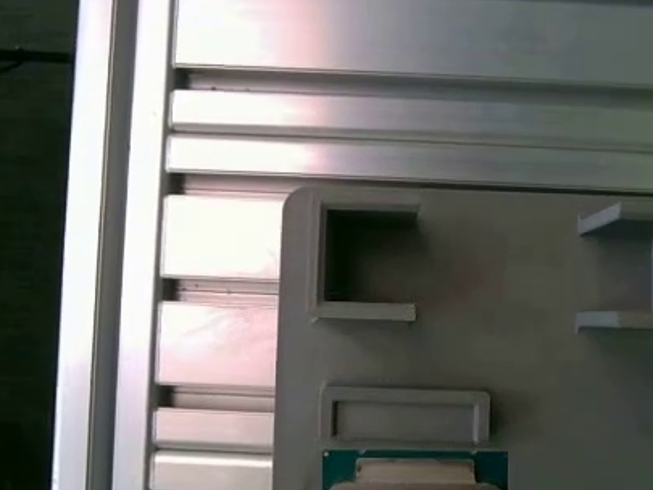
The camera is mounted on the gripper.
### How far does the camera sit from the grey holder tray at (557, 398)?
221 mm

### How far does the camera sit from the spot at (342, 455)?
162 mm

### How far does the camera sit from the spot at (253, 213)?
244 mm

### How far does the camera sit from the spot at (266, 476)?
233 mm

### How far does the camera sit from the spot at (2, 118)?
1166 mm

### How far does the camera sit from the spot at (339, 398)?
215 mm

